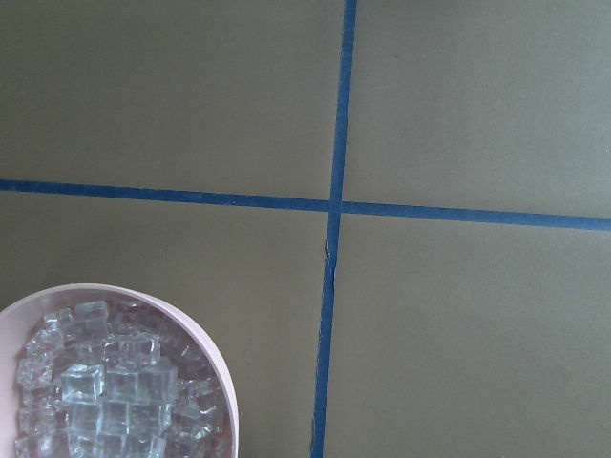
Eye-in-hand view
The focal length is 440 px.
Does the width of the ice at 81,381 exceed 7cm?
nope
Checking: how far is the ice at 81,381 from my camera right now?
32.7cm
